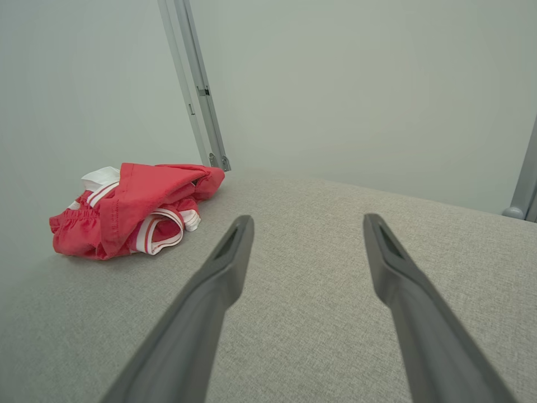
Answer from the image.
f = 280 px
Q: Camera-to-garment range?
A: ~33 cm
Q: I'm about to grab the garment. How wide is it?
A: ~22 cm
